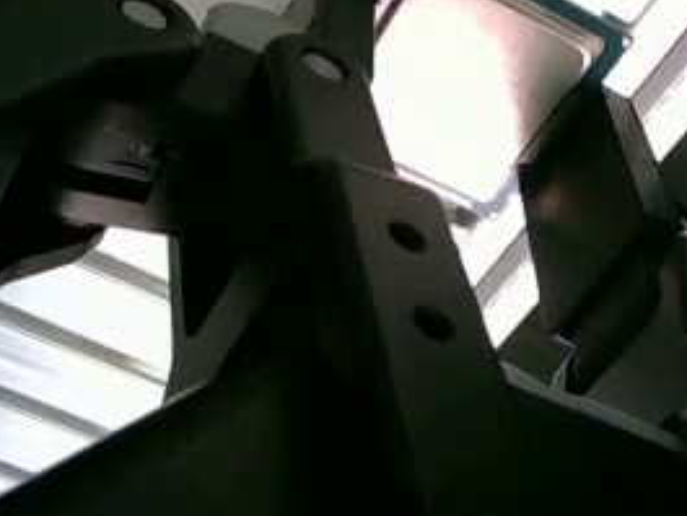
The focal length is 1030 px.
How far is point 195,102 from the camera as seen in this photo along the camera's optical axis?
11.2cm

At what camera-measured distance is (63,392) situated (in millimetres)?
401

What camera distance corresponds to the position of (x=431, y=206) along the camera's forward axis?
3.76 inches

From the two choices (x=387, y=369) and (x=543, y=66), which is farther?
(x=543, y=66)

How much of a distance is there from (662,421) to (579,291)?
36mm

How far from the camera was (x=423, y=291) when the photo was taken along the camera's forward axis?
8.5 centimetres

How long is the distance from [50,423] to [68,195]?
317mm

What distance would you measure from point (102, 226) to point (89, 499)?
0.182 feet

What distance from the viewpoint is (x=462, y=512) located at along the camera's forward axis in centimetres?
6.9

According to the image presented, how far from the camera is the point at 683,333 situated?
10.9cm

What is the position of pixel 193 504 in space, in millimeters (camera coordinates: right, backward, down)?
(-10, -70, 16)

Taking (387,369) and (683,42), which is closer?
(387,369)

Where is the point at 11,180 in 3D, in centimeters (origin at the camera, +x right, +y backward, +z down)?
(-3.3, -10.5, -0.8)

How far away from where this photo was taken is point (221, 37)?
122 mm

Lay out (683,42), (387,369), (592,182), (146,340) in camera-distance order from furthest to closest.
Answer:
(146,340) > (683,42) > (592,182) > (387,369)

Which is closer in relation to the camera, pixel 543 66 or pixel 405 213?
pixel 405 213

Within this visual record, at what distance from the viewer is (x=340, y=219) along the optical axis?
8.9 cm

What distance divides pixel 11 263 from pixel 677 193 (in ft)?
4.413

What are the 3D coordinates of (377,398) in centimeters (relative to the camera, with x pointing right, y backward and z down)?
(0.2, -7.5, 1.0)

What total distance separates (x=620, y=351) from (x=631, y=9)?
0.193m

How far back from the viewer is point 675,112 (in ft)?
1.010

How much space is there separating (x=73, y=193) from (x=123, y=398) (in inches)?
11.70

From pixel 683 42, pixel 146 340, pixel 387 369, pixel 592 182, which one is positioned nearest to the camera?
pixel 387 369
